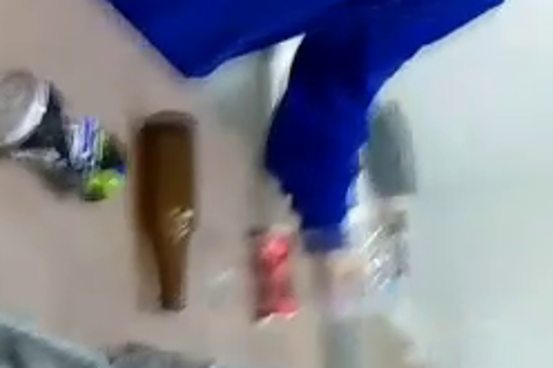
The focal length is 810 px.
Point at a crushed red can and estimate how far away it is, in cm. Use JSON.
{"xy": [273, 244], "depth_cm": 102.7}
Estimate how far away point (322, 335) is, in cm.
129.4
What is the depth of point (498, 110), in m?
3.147
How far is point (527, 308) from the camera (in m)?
3.502
